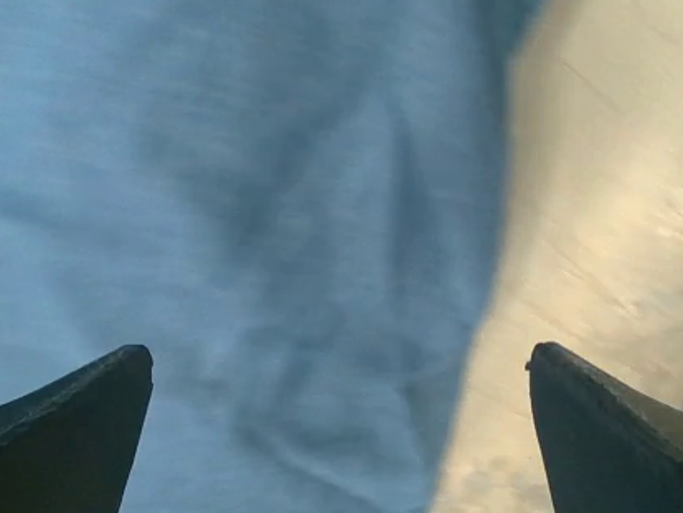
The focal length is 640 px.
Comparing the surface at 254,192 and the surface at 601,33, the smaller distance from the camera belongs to the surface at 601,33.
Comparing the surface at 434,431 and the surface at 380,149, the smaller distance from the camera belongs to the surface at 380,149.
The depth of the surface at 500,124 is 23.4 centimeters.
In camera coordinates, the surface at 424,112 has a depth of 24.0 centimeters.
